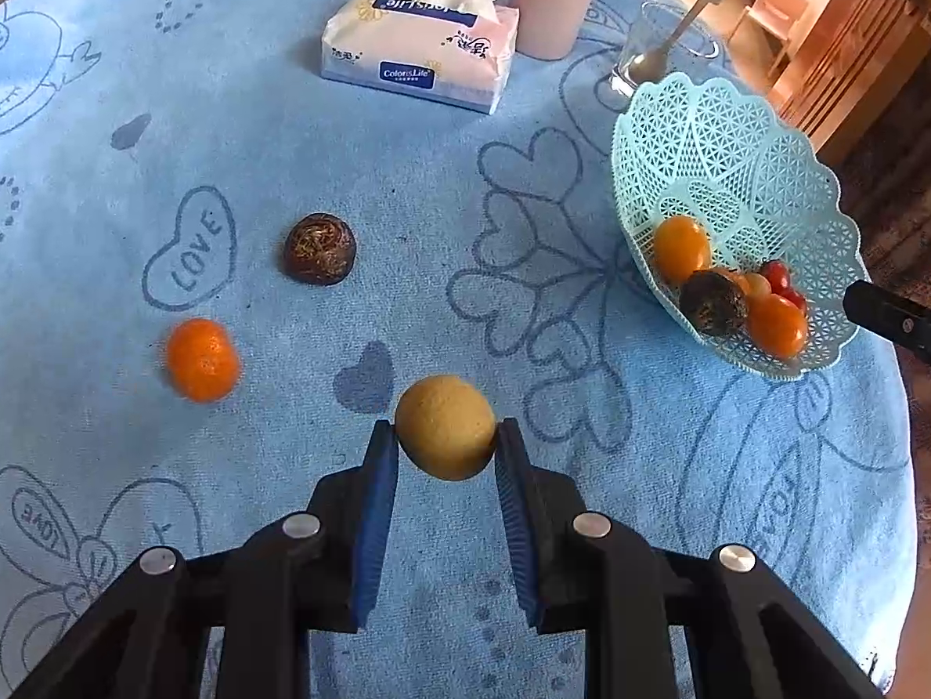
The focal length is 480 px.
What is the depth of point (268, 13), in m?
0.335
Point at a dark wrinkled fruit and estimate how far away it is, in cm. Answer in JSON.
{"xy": [713, 301], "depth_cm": 22.8}
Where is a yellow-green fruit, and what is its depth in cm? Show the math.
Position in the image: (443, 421)
Opposite edges: (420, 467), (471, 386)
Size in the image = sqrt((471 - 420)**2 + (467 - 386)**2) = 96 px
Actual size ~ 2.3 cm
Distance = focal length * actual size / size in the image = 480 * 2.3 / 96 = 11.5 cm
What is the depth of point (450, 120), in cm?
30.8
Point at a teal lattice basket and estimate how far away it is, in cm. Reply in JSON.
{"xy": [709, 153], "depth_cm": 31.4}
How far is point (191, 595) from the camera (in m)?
0.064
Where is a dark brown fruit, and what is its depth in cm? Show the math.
Position in the image: (317, 255)
Opposite edges: (311, 284), (329, 214)
Size in the image = sqrt((329 - 311)**2 + (284 - 214)**2) = 72 px
Actual size ~ 3.9 cm
Distance = focal length * actual size / size in the image = 480 * 3.9 / 72 = 26.0 cm
